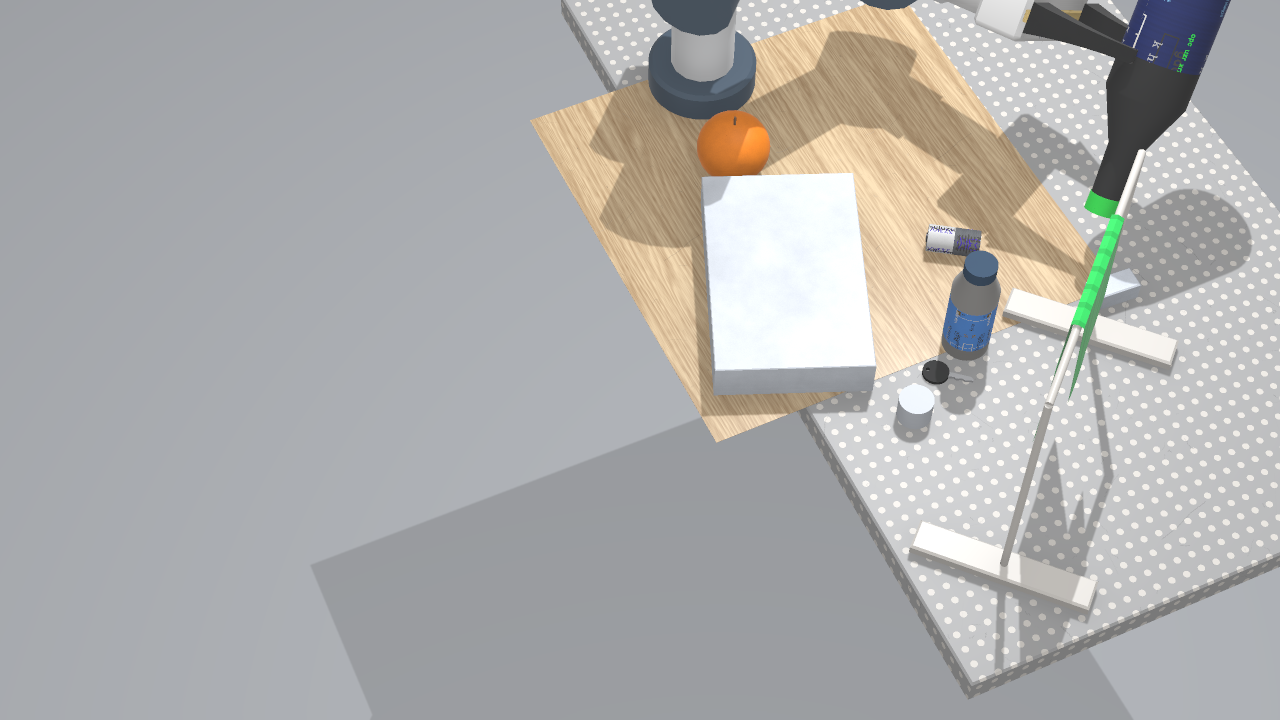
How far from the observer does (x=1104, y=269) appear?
1.721 meters

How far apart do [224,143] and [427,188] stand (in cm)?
33.7

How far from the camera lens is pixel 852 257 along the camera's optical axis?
2.005 m

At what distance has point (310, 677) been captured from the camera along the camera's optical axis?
2846mm

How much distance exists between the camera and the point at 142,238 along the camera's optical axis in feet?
10.728

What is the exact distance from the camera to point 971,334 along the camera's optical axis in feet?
6.409

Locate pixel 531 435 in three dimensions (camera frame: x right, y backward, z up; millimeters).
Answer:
(-155, -3066, -108)

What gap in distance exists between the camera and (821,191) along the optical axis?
2.051 metres

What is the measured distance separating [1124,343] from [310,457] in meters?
1.407

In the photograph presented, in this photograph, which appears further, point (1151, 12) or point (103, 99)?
point (103, 99)

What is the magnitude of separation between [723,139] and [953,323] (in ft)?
0.956

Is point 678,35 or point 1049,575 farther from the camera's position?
point 678,35

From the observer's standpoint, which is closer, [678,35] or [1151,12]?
[1151,12]

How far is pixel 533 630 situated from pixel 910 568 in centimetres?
110.8

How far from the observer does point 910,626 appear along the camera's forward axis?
9.488 feet

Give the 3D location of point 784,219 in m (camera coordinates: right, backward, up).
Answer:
(0.136, -2.031, 0.133)

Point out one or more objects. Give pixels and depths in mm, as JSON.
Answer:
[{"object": "box", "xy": [786, 285], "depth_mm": 1986}]

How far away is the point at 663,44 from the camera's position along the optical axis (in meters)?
2.168
